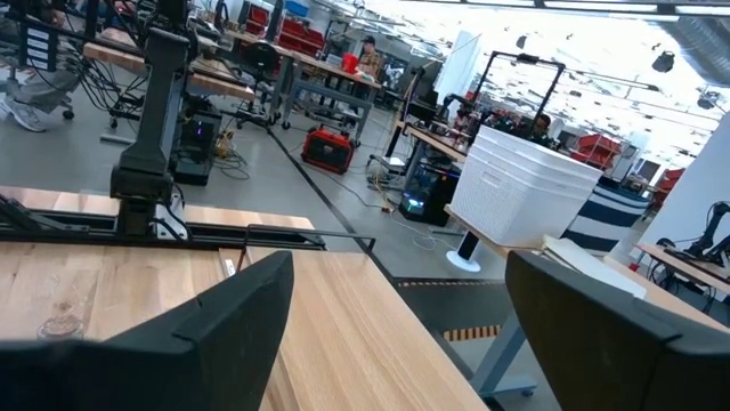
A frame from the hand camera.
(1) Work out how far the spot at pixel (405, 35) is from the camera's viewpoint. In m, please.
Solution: Close to 4.970 m.
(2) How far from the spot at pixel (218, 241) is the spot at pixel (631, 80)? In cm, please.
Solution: Looks like 563.2 cm.
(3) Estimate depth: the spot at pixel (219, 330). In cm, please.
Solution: It's 6.4 cm away.
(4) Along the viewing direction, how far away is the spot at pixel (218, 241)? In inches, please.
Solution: Looks like 28.6 in.
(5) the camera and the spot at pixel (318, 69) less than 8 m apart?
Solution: Yes
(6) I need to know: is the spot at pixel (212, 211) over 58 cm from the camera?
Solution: Yes
